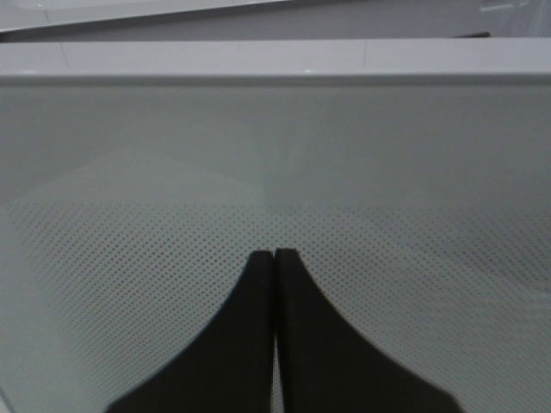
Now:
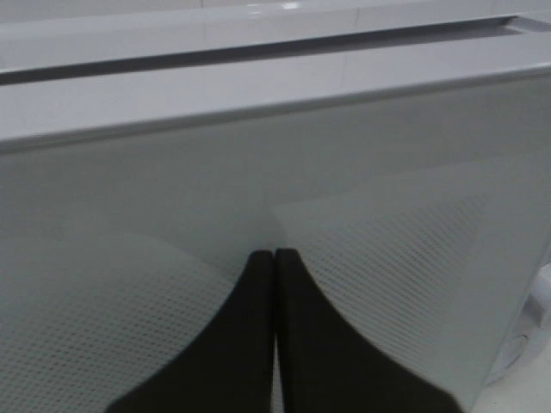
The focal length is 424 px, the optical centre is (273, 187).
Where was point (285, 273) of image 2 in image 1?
on the gripper
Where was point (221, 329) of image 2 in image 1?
on the gripper
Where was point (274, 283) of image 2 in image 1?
on the gripper
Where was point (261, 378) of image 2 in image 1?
on the gripper
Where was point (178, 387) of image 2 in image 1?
on the gripper
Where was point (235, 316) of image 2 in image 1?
on the gripper
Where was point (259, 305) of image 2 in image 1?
on the gripper
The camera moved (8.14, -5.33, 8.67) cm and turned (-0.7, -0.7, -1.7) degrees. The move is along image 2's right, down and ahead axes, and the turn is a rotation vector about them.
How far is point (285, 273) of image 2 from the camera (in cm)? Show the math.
Same point in image 1: it moves with the camera, so can't triangulate
Depth by eye ≈ 10.2 cm
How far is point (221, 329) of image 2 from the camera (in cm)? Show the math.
Same point in image 1: it moves with the camera, so can't triangulate
Depth by eye ≈ 8.0 cm
